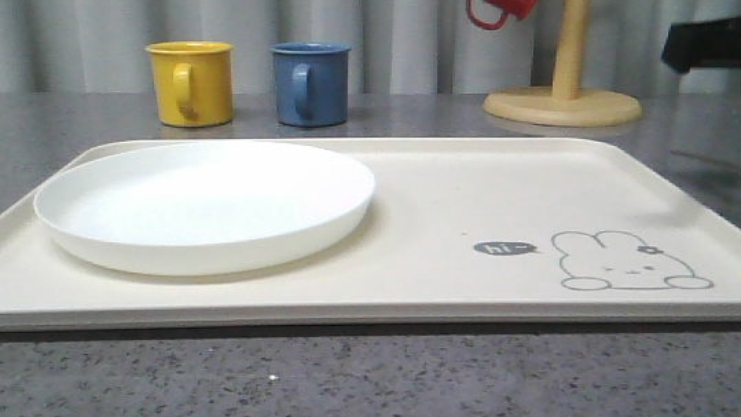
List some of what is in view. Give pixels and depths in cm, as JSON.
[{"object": "white round plate", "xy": [95, 207], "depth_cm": 40.3}, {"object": "yellow enamel mug", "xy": [191, 77], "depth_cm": 58.6}, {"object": "blue enamel mug", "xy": [310, 75], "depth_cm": 58.7}, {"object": "wooden mug tree stand", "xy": [565, 102], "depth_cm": 66.5}, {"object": "grey curtain", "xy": [2, 18], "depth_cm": 74.7}, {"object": "cream rabbit serving tray", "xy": [672, 251], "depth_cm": 34.6}]
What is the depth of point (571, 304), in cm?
26.6
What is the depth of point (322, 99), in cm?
60.5
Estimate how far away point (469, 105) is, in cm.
78.8
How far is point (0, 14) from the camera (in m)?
0.746
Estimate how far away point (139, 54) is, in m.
0.764
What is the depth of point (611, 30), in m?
0.762
